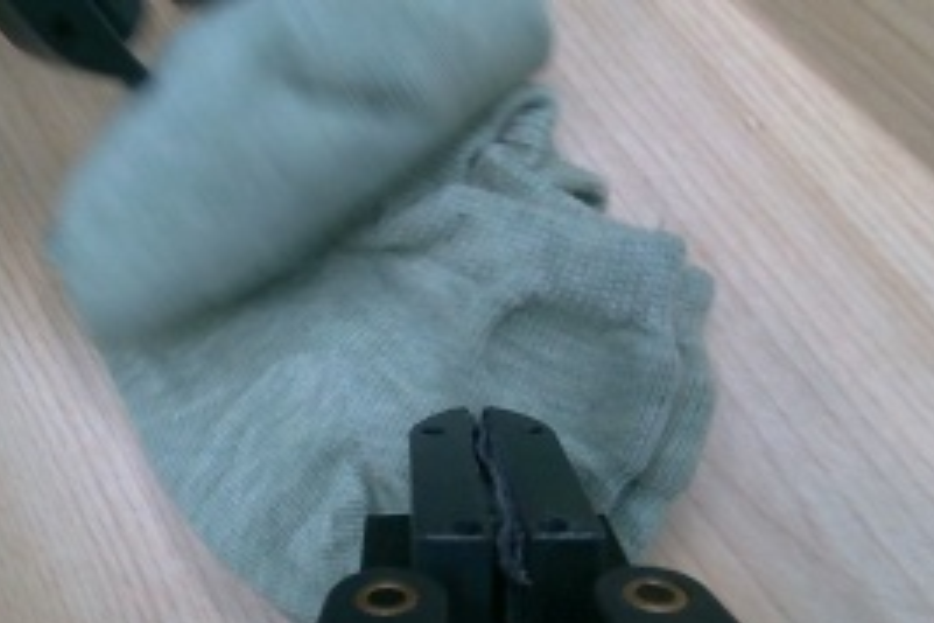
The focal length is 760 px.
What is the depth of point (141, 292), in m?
0.101
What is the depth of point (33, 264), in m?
0.136
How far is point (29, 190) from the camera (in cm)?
14.0
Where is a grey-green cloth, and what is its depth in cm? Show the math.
Location: (348, 264)
Edge pixels: (135, 419), (599, 197)
Apparent size = √((599 − 135)² + (419 − 197)²) = 514 px
Real size ≈ 7.9 cm
Distance from the camera = focal length × real size / apparent size = 760 × 7.9 / 514 = 11.7 cm
